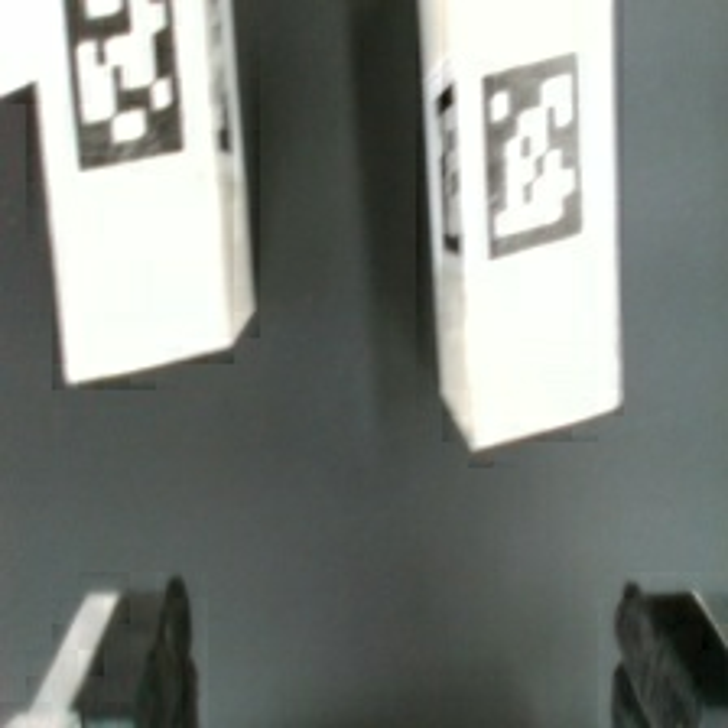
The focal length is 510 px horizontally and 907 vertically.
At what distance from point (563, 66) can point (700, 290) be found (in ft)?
0.224

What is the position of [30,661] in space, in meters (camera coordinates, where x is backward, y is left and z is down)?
(-0.131, 0.086, 0.044)

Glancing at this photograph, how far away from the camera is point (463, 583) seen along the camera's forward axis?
0.456ft

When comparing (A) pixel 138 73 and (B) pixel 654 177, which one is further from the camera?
(B) pixel 654 177

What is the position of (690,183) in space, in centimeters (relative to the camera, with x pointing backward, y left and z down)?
(-13.4, -8.3, -2.6)

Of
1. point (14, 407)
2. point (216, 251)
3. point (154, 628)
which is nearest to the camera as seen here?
point (154, 628)

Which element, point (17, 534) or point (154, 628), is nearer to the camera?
point (154, 628)

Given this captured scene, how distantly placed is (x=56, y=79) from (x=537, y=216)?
0.291ft

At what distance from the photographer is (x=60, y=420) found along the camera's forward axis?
126 millimetres

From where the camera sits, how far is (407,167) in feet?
0.418

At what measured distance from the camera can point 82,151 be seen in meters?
0.092

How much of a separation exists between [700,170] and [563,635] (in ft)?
0.256

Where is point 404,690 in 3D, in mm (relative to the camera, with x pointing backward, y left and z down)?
(-140, -10, 51)

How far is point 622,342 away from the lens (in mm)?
136

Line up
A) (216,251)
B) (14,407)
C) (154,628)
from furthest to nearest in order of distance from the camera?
(14,407), (216,251), (154,628)

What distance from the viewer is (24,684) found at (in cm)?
13.1

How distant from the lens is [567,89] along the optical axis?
97 millimetres

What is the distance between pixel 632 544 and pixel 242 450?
10.7 centimetres

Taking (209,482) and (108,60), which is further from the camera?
(209,482)

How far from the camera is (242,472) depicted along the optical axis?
0.430 feet

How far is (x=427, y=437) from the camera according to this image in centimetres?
13.4

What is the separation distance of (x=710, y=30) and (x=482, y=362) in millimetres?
85

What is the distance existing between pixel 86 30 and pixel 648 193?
12.9cm
